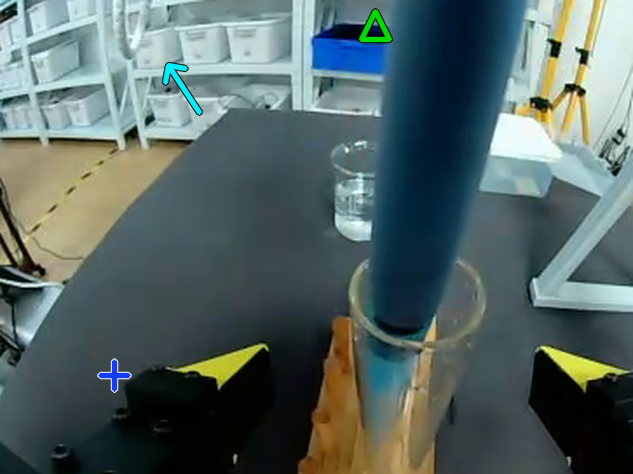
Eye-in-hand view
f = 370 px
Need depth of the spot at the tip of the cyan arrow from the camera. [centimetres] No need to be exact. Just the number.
190
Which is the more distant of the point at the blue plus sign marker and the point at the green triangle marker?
point at the green triangle marker
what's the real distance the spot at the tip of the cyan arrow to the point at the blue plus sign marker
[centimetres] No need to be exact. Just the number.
211
